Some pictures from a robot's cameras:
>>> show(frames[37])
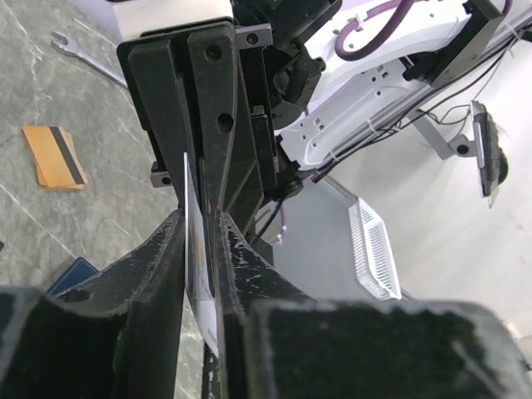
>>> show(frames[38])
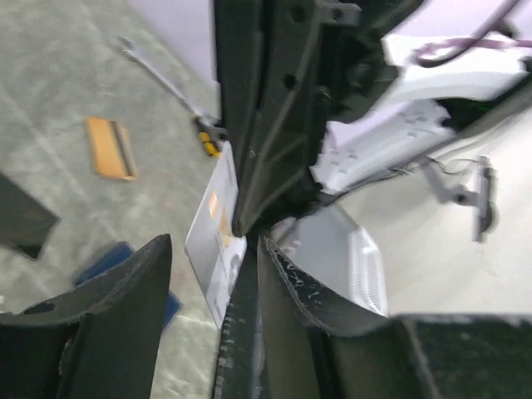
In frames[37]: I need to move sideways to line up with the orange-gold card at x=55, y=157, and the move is 188 millimetres left.
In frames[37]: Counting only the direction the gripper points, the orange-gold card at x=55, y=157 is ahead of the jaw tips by 239 millimetres.
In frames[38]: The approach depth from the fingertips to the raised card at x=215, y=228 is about 7 millimetres.
